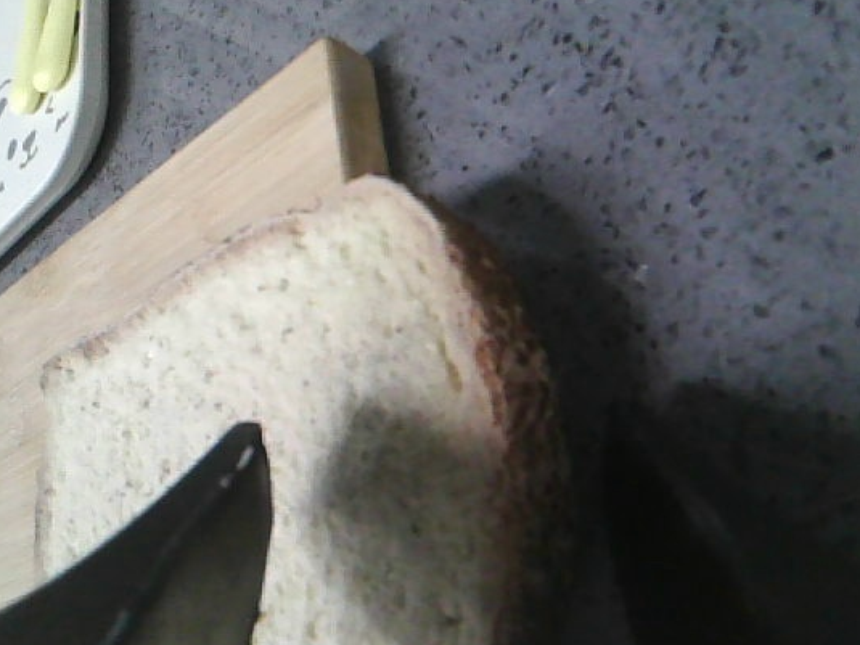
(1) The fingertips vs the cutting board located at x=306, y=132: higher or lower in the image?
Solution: lower
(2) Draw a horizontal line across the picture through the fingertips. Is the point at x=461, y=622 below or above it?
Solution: below
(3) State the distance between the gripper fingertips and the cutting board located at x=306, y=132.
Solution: 103 mm
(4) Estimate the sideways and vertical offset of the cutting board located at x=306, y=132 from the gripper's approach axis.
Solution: 33 mm to the left, then 31 mm up
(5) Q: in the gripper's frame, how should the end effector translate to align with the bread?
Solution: 16 mm to the left, then 11 mm up
